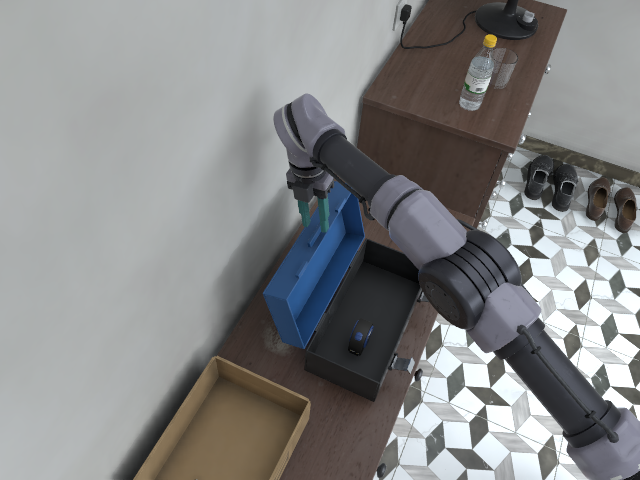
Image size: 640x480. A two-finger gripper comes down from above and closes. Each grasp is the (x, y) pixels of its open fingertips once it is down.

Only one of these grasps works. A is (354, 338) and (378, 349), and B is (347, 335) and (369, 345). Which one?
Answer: B

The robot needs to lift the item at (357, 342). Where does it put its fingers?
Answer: [[348, 330], [372, 341]]

